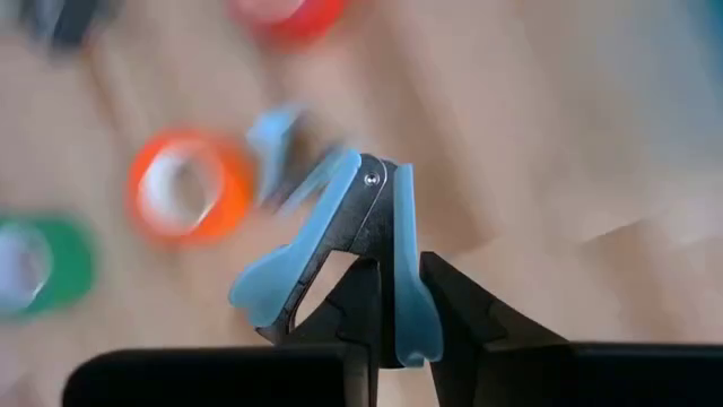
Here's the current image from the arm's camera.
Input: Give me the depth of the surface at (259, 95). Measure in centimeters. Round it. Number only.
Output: 22
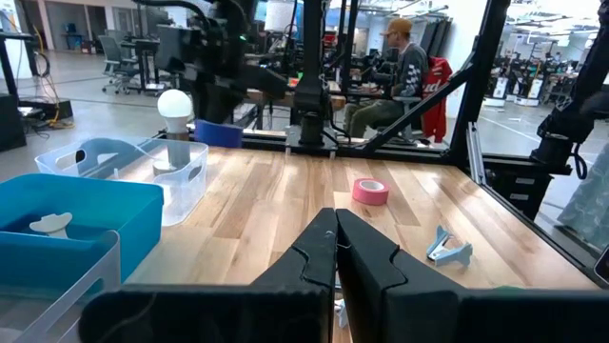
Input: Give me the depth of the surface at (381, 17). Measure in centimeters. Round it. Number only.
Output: 366
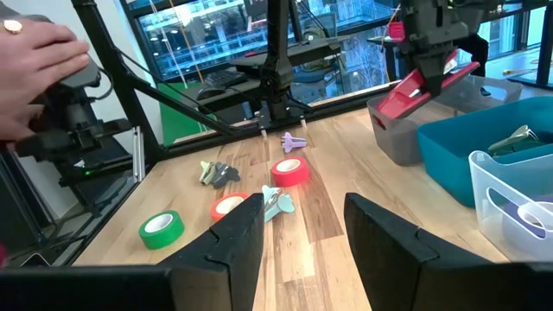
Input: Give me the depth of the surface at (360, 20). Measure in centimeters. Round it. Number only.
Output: 361
